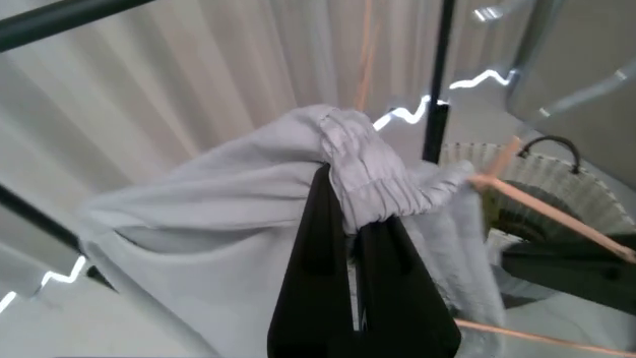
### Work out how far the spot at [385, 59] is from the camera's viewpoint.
approximately 139.7 centimetres

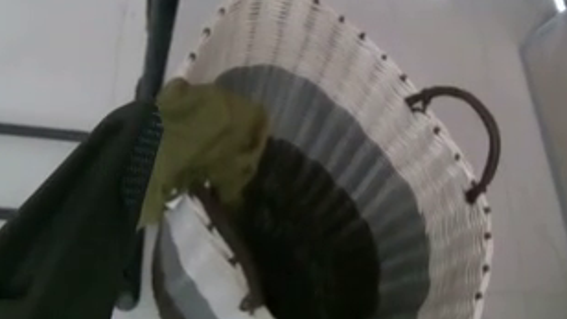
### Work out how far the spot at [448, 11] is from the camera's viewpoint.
approximately 137.9 centimetres

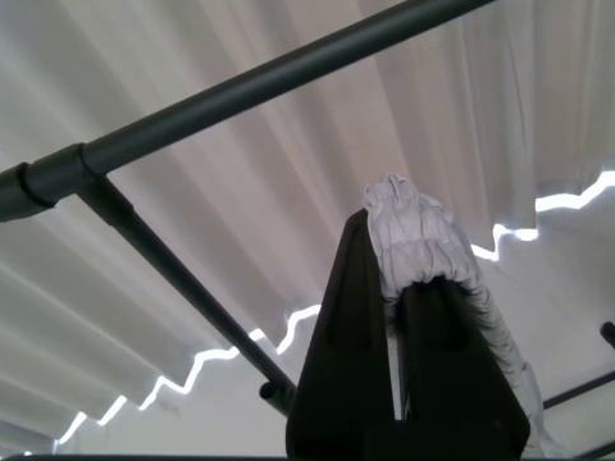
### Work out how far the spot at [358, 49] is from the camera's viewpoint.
approximately 23.0 centimetres

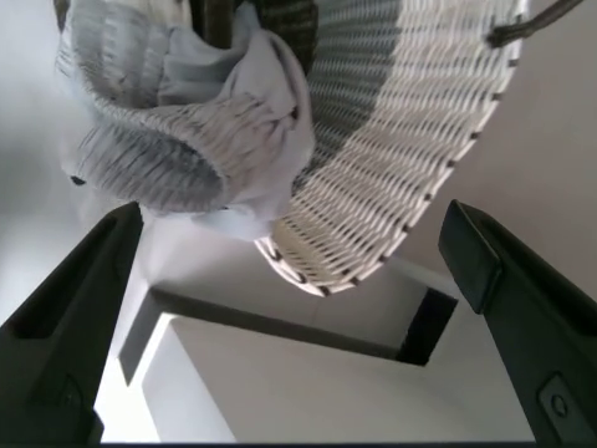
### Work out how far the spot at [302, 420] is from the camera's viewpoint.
approximately 55.2 centimetres

